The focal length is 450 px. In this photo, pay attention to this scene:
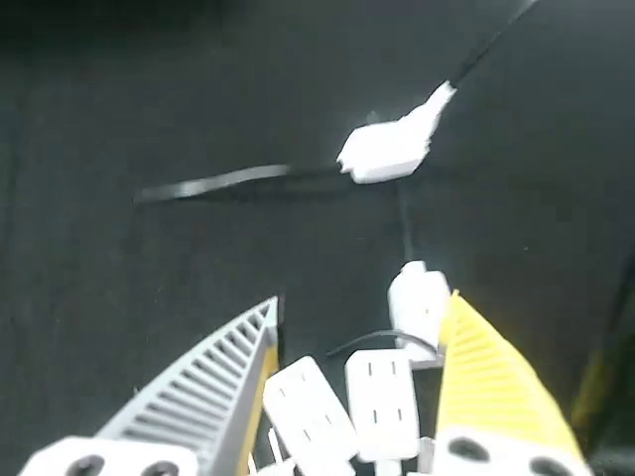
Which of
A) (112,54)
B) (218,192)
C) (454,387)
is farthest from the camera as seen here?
(112,54)

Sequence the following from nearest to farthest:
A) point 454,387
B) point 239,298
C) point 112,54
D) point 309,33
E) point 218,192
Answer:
1. point 454,387
2. point 239,298
3. point 218,192
4. point 112,54
5. point 309,33

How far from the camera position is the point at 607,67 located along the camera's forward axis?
0.393 meters

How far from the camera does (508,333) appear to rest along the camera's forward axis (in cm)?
26.2

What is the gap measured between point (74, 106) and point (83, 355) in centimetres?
17.3

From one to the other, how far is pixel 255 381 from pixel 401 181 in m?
0.231

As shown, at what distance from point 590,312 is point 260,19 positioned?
0.323 meters

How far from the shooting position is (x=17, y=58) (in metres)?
0.326

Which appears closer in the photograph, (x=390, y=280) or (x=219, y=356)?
(x=219, y=356)

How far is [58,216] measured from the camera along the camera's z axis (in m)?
0.269

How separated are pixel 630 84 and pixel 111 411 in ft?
1.509

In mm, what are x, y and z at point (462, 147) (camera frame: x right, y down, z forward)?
(114, -62, 329)

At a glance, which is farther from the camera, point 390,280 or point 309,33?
point 309,33

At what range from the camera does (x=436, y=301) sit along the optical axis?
0.245m

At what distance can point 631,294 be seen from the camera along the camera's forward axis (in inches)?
11.11

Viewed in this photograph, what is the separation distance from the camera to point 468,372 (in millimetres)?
92

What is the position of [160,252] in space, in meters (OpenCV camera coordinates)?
(-0.086, 0.012, 0.264)

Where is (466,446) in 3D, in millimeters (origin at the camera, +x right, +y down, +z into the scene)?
(26, 35, 75)

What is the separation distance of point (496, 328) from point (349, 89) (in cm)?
20.0

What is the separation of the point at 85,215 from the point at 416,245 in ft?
0.664

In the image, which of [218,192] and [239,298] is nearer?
[239,298]

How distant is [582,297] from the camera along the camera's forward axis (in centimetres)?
27.9

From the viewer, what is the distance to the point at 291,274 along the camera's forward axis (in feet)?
0.873
